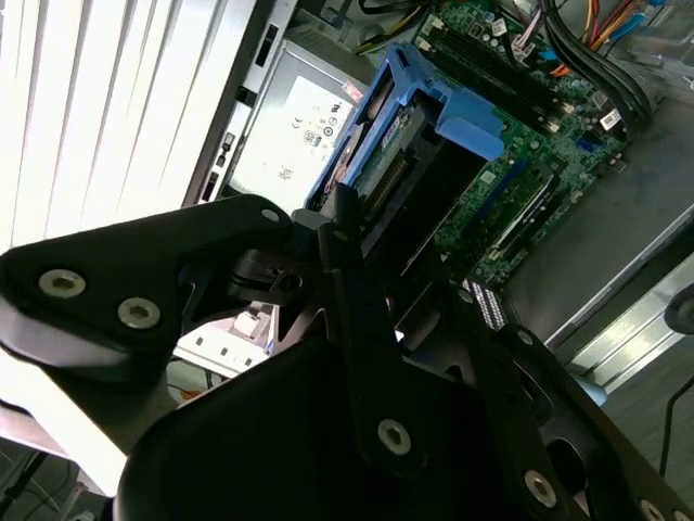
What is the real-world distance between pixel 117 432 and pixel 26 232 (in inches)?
25.09

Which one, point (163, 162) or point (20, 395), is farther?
point (163, 162)

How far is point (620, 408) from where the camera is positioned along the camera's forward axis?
1953mm

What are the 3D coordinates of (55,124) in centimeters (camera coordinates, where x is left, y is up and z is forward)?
(32.9, 15.1, 48.2)

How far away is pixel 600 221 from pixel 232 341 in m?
0.499

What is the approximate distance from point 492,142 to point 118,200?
524 mm

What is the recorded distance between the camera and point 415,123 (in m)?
0.127

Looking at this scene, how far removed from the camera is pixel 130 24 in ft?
1.395

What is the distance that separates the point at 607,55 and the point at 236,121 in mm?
310

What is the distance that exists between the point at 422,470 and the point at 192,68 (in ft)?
1.555

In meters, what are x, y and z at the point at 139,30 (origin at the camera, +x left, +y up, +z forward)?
(0.208, 0.228, 0.428)

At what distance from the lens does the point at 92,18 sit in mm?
425

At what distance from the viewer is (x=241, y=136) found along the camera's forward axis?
308 millimetres

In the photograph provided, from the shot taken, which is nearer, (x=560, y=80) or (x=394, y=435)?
(x=394, y=435)

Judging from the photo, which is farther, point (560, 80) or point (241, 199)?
point (560, 80)

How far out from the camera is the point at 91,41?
43.5 cm

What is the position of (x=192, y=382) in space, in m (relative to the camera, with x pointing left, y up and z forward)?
(0.598, -0.487, 1.670)

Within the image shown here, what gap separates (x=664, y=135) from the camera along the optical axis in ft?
1.304

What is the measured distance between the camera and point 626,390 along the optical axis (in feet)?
6.173

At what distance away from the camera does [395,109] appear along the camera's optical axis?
0.146m

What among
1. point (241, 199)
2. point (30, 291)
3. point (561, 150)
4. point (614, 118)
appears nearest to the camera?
point (30, 291)

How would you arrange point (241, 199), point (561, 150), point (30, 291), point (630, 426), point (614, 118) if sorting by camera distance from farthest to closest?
point (630, 426) > point (561, 150) > point (614, 118) > point (241, 199) > point (30, 291)

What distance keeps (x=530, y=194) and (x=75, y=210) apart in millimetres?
535
